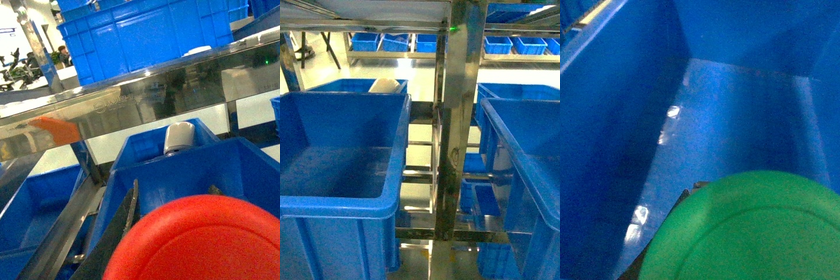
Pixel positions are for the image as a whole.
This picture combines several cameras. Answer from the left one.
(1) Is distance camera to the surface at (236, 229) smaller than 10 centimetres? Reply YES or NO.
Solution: YES
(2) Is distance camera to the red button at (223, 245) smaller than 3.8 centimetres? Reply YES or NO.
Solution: NO
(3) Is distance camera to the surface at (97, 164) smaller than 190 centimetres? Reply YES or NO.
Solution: YES
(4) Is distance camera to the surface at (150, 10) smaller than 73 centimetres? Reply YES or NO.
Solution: YES
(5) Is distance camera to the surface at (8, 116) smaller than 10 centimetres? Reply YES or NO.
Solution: NO
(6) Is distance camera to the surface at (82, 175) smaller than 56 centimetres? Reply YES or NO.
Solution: NO
